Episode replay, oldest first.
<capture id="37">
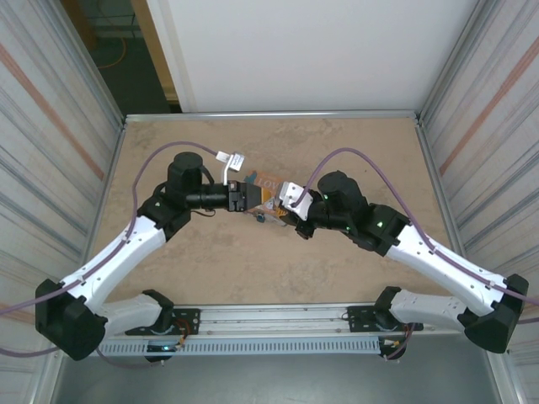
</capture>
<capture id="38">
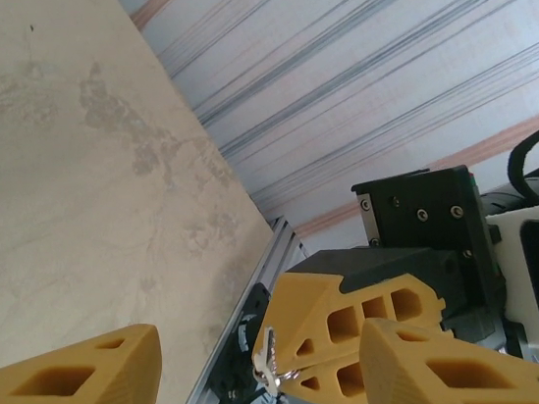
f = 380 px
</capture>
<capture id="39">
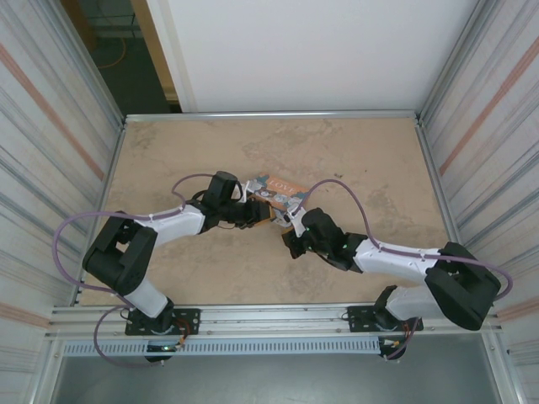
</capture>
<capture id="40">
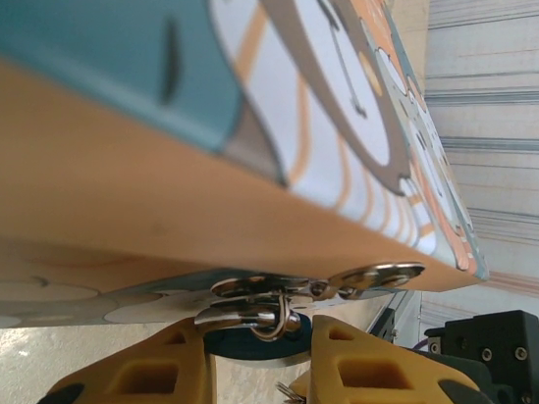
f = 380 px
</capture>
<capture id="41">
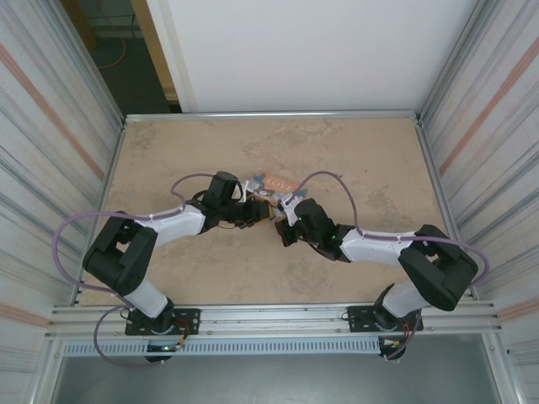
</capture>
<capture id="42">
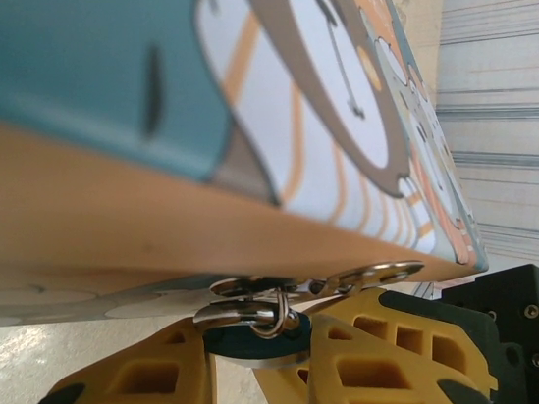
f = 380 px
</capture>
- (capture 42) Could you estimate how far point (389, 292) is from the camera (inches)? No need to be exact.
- 5 inches.
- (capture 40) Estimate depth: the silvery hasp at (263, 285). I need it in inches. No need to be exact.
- 3 inches.
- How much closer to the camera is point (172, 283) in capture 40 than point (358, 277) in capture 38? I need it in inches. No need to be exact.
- 2 inches.
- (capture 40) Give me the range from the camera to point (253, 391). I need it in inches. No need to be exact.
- 10 inches.
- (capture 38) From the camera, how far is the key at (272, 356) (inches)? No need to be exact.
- 5 inches.
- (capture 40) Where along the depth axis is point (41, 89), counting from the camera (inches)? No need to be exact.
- 1 inch.
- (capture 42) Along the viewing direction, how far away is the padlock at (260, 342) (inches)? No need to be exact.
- 3 inches.
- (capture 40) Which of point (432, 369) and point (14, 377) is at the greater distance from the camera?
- Point (14, 377).
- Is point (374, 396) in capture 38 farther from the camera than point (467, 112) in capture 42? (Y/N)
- N.
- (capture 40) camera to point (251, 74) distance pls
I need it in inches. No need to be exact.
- 2 inches.
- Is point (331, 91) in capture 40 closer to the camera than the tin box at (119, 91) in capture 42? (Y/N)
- N.
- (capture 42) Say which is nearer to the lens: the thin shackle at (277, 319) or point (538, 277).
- The thin shackle at (277, 319).
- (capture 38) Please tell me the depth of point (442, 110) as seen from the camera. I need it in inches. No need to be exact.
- 26 inches.
